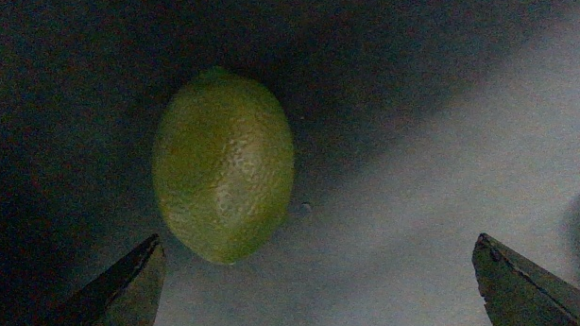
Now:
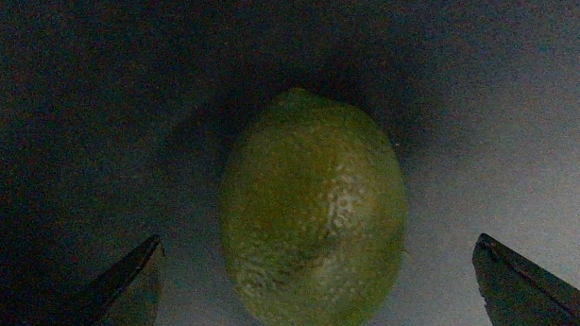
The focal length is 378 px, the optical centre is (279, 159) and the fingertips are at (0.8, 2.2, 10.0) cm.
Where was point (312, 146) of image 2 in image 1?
[216, 108]
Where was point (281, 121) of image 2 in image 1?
[197, 89]
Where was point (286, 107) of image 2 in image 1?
[204, 80]
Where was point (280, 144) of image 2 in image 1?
[190, 103]
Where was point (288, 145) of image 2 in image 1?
[196, 103]
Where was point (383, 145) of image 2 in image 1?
[273, 108]
